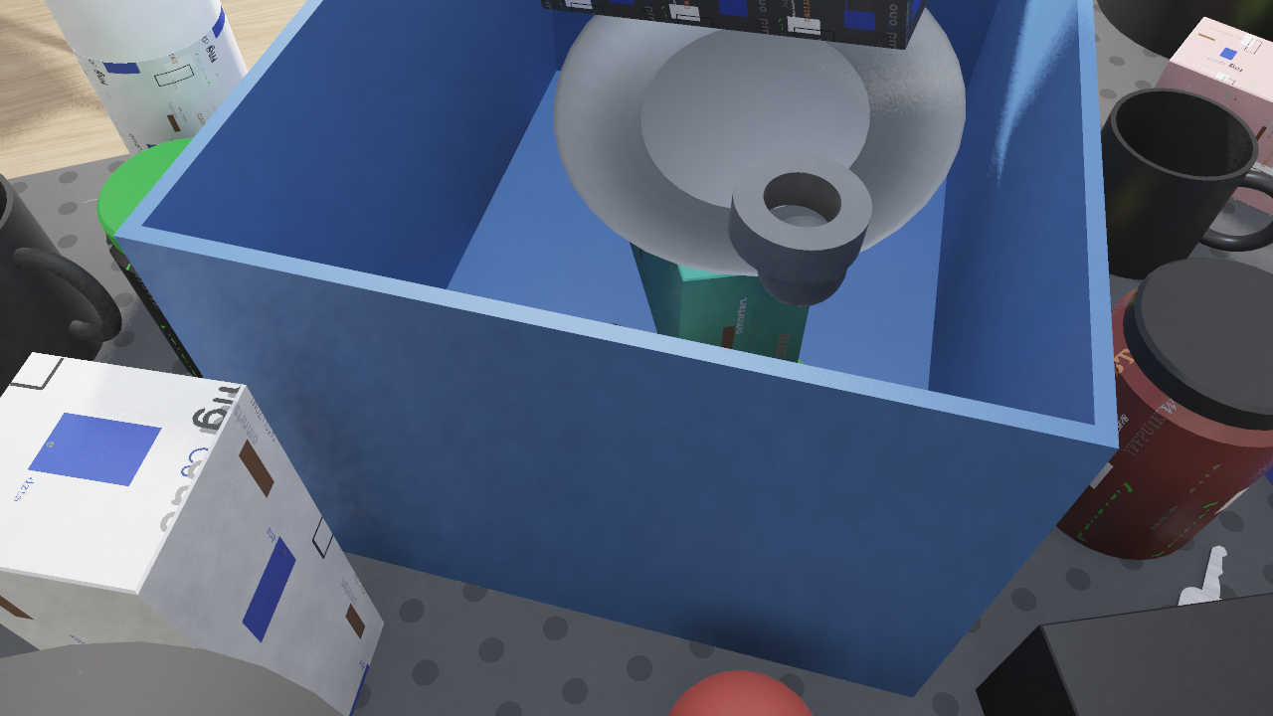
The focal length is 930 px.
What distance separates the mug at pixel (45, 296) from the camera? Answer in millimetres.
487 mm.
Along the viewing direction, how far away is the jar at pixel (1182, 408)? Answer in millimetres.
375 mm.
The jar at pixel (1182, 408) from the mug at pixel (45, 296), distance? Answer in millimetres.
546 mm.
